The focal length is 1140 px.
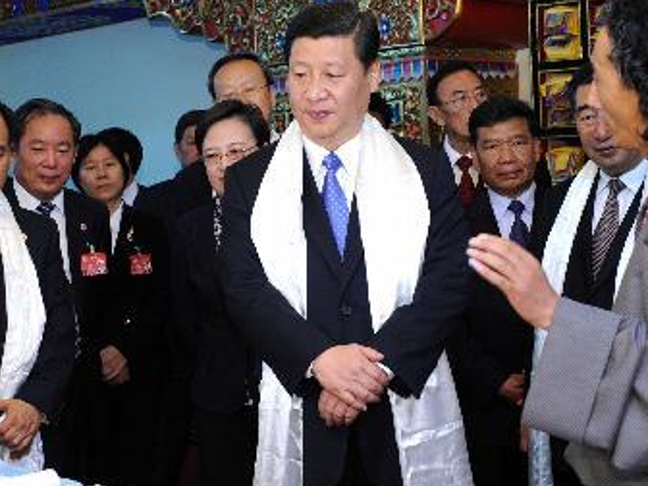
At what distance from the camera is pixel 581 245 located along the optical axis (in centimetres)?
275

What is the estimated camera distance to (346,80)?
2.34 meters

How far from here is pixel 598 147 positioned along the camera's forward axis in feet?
9.15

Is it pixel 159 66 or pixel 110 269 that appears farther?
pixel 159 66

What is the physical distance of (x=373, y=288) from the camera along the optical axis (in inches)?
90.4

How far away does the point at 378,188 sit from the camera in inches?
92.8

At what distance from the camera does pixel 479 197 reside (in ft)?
11.0

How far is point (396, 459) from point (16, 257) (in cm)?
114

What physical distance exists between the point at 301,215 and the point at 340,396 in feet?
1.34

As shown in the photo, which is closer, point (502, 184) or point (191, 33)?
point (502, 184)

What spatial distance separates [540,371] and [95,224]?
236cm

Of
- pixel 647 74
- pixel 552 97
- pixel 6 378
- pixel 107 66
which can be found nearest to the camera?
pixel 647 74

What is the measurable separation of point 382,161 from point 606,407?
966mm

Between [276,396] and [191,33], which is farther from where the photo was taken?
[191,33]

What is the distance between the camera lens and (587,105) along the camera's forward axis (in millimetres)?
2995

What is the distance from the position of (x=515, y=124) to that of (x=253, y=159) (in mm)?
1112

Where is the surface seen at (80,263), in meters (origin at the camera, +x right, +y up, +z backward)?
(-0.77, -0.06, -3.59)

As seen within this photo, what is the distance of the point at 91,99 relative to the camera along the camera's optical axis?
893 centimetres

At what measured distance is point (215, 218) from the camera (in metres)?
3.14

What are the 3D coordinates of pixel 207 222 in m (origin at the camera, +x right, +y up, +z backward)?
(-0.32, 0.06, -3.14)

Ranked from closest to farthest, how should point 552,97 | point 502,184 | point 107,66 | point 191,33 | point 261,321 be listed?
point 261,321 → point 502,184 → point 552,97 → point 191,33 → point 107,66

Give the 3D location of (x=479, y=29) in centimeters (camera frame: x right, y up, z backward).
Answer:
(80, 110, -595)

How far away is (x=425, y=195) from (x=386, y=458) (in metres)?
0.55
